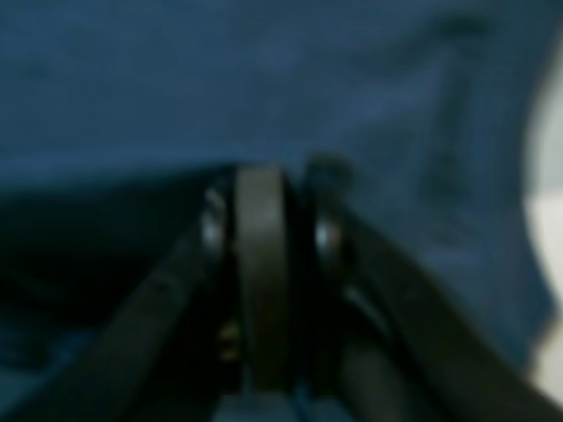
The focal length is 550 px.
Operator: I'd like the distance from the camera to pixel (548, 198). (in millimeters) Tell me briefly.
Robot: Pixel (548, 198) appears at a camera distance of 232 mm.
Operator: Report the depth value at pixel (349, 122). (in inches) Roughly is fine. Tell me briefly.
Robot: In camera coordinates, pixel (349, 122) has a depth of 8 in.
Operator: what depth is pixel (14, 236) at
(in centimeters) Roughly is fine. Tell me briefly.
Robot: From the lens, pixel (14, 236) is about 17 cm away.
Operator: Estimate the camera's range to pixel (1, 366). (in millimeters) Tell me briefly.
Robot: Pixel (1, 366) has a depth from the camera of 166 mm.
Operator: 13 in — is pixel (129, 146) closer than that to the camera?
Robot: Yes
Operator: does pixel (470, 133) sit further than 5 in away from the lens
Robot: Yes
